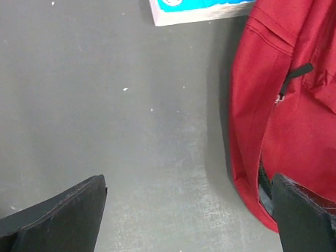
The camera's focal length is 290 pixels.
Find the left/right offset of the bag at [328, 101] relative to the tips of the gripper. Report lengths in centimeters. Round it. Right by 16 cm.
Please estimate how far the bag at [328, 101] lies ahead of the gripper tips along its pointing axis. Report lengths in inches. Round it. 7 in.
